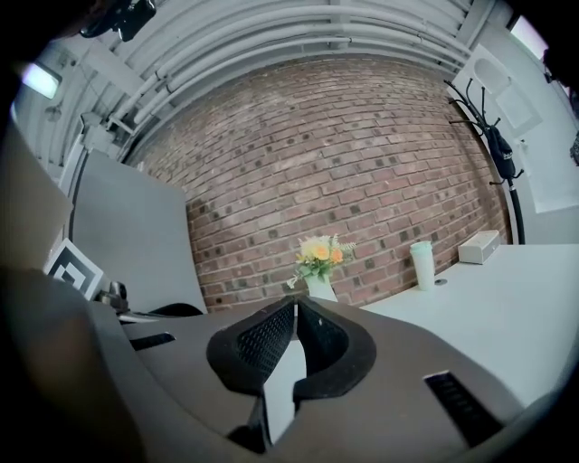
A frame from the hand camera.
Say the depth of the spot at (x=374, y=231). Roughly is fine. about 0.52 m
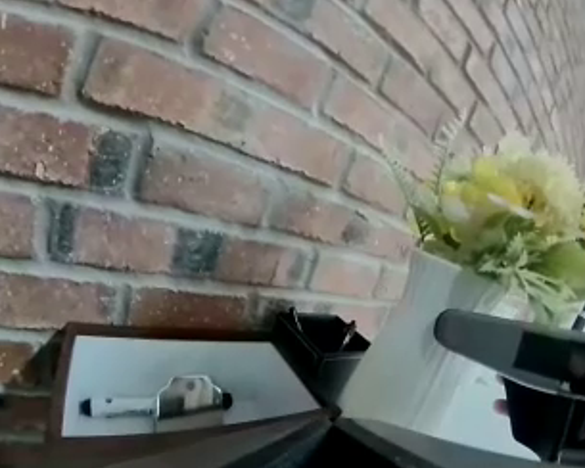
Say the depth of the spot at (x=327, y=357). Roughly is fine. about 0.24 m
